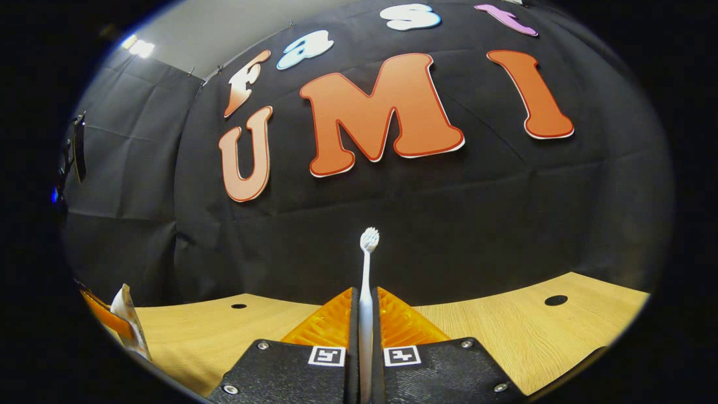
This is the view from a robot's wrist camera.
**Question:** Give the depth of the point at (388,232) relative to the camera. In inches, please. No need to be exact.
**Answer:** The camera is 17 inches from the point at (388,232).

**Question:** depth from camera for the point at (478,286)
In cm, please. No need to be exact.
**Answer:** 37 centimetres.

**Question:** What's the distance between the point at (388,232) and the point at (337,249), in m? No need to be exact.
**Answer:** About 0.13 metres.

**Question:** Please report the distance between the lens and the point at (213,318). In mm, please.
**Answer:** Looks like 355 millimetres.

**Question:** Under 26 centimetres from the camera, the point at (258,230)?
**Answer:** no

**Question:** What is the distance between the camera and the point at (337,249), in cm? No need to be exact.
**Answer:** 48 centimetres, roughly.

